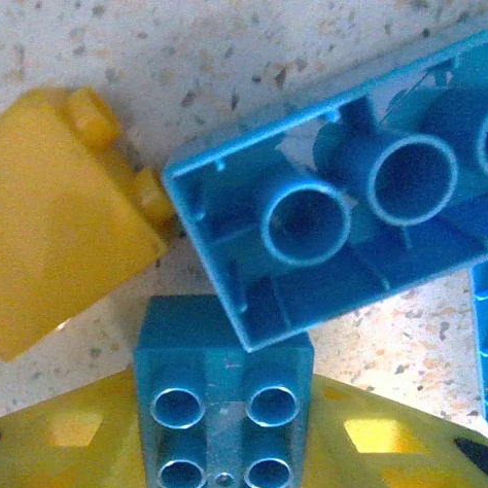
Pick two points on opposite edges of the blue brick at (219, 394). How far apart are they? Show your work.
Physical size ≈ 3.2 cm
Edge pixels: (137, 394), (311, 394)
Size in pixels = 311 - 137 = 174 px
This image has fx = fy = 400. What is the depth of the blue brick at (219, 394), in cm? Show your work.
Depth = focal length × physical size / size in pixels = 400 × 3.2 / 174 = 7.4 cm
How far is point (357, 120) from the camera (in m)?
0.06
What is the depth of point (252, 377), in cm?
7.1
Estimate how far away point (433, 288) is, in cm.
8.9
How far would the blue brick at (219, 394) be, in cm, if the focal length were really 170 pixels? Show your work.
Depth = focal length × physical size / size in pixels = 170 × 3.2 / 174 = 3.1 cm
